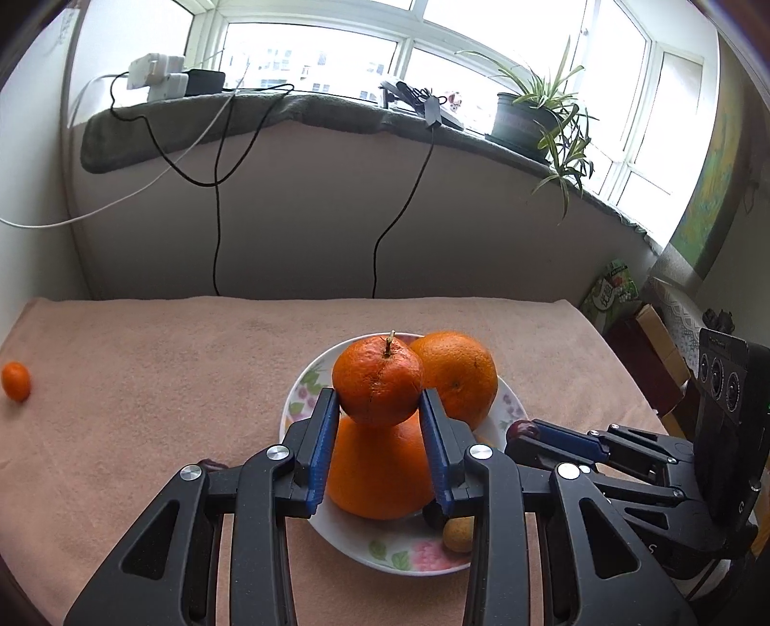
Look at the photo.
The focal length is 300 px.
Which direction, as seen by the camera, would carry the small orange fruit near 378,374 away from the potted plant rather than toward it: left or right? left
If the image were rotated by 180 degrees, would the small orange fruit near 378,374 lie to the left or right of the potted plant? right
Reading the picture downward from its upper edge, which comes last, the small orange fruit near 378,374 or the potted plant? the small orange fruit
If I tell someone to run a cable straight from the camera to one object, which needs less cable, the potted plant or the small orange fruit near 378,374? the small orange fruit
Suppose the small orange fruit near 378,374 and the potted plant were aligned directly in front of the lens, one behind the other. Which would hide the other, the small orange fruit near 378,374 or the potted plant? the small orange fruit
